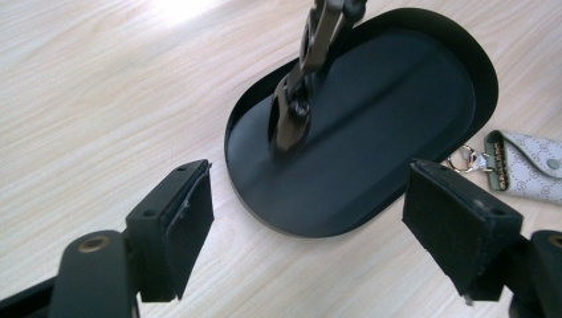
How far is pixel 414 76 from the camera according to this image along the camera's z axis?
31.2 centimetres

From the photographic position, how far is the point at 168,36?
0.954ft

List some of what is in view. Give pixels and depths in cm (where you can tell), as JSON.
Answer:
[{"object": "clip", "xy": [296, 110]}, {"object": "tray", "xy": [398, 113], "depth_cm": 29.5}]

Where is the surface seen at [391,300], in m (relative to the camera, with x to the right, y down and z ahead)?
(0.092, 0.118, 0.239)

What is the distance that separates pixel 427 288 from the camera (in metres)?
0.246

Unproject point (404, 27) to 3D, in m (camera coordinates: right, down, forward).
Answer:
(0.142, -0.152, 0.328)

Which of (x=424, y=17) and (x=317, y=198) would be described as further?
(x=424, y=17)

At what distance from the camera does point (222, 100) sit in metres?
0.277

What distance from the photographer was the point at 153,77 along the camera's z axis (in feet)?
0.902

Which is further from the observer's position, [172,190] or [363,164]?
[363,164]

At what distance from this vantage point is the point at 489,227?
6.5cm

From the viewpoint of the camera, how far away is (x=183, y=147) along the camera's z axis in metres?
0.257

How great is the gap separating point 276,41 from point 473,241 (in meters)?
0.282

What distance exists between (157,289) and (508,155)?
1.060ft

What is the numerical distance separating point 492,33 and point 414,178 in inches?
14.71

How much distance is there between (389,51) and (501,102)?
0.140 m

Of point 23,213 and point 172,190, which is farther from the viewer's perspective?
point 23,213

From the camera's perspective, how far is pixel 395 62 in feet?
1.029
